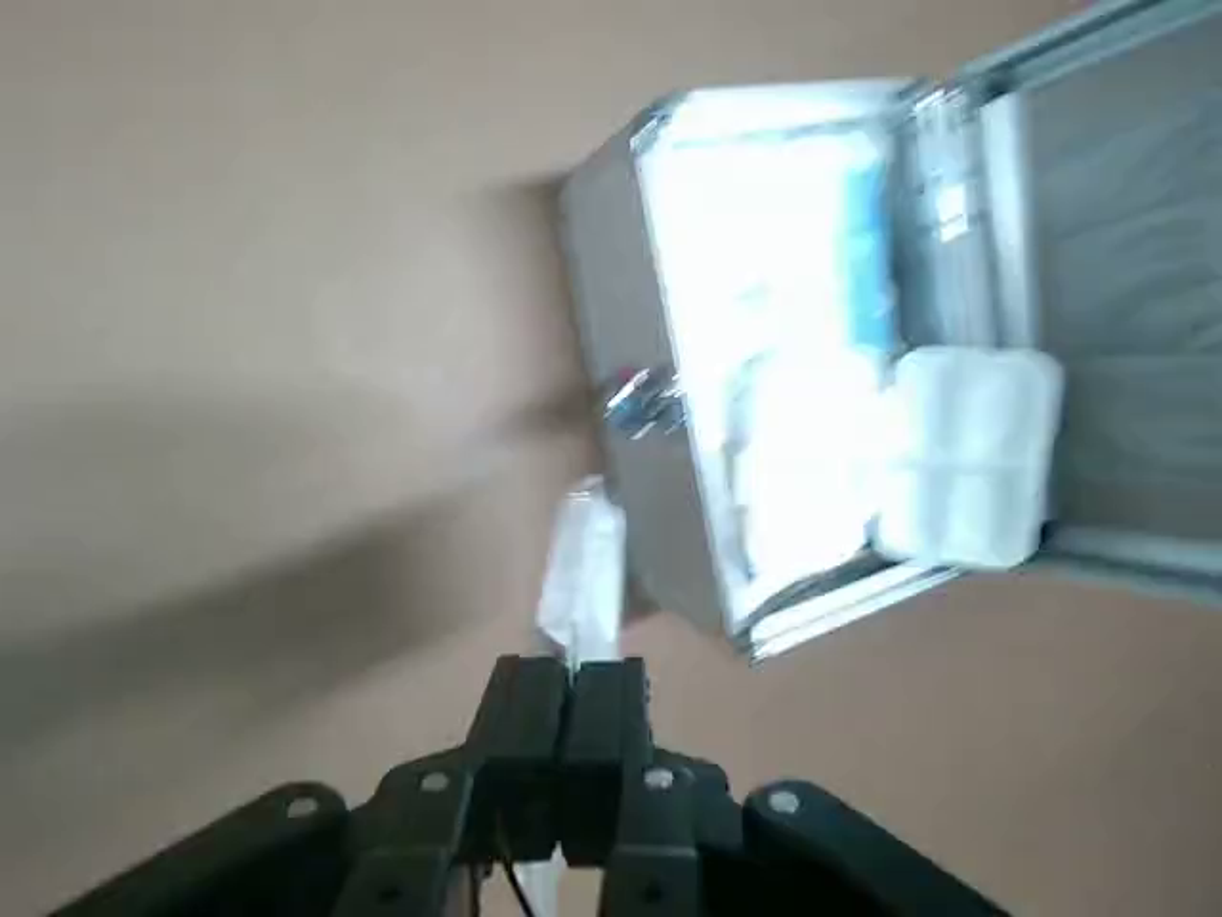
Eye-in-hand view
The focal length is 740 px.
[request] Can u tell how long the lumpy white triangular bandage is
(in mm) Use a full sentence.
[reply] Measured along its longest side, the lumpy white triangular bandage is about 111 millimeters.
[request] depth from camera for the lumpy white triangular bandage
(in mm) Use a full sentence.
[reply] The lumpy white triangular bandage sits 385 millimeters from the camera.
